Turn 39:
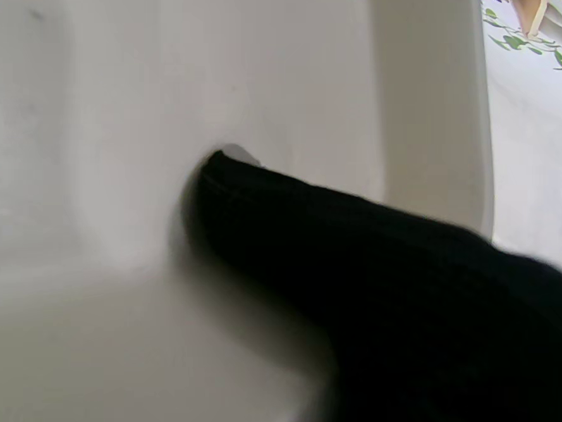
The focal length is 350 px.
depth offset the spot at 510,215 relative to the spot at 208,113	141 millimetres
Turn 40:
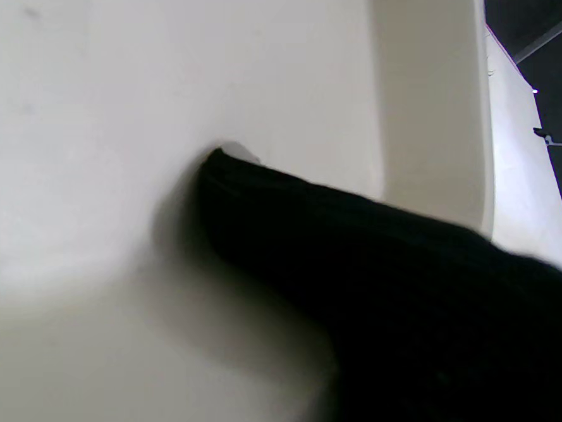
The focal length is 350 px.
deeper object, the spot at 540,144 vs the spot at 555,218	The spot at 540,144
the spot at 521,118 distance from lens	757 millimetres
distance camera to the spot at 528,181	628 millimetres
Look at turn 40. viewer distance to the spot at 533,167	684 millimetres
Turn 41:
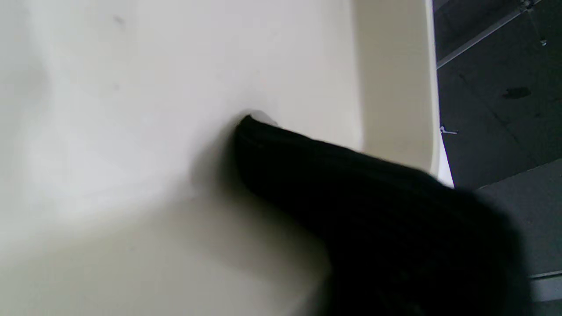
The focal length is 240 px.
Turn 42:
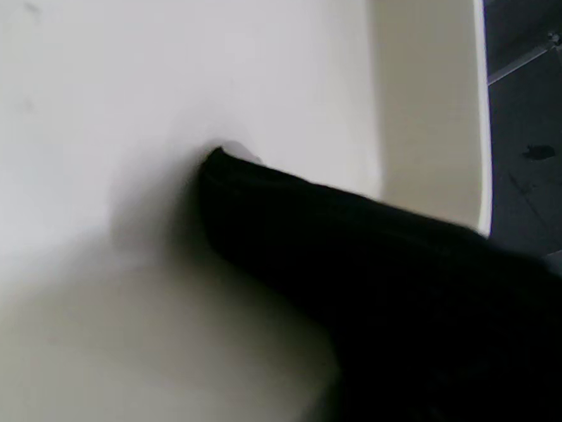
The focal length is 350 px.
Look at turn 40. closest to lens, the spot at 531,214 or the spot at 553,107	The spot at 531,214
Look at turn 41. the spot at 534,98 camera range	1918 millimetres
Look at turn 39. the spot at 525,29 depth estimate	410 millimetres
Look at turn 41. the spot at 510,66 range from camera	1958 millimetres
